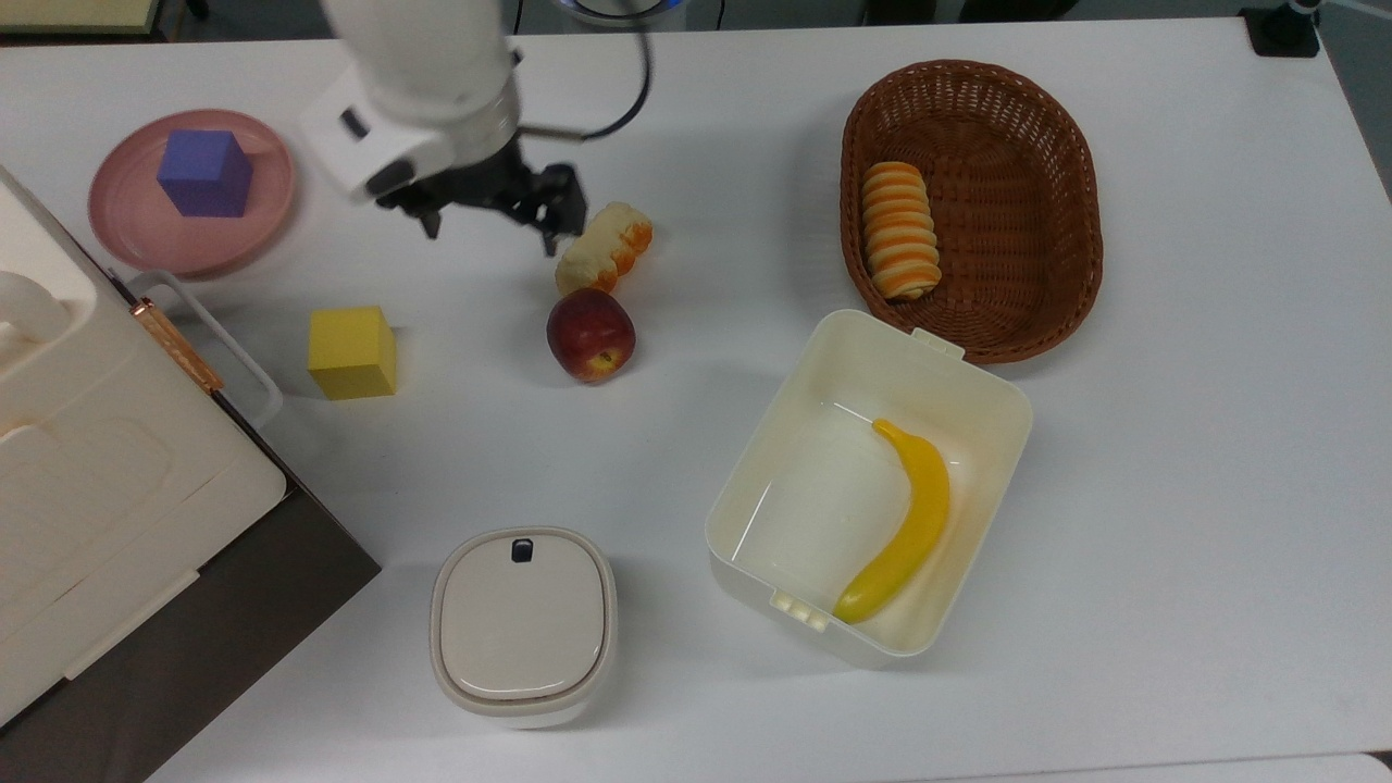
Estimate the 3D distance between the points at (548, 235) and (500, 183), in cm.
9.3
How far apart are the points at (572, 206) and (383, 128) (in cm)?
15.6
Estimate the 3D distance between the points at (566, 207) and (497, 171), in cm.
6.9
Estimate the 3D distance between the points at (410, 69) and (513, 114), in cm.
8.0
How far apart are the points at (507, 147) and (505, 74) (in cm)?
7.2
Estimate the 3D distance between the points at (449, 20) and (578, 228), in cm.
23.8
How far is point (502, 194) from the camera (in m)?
0.663
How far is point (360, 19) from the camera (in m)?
0.470
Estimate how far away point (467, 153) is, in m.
0.570
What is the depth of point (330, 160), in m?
0.545
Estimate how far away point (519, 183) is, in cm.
65.0
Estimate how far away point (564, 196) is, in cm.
65.5
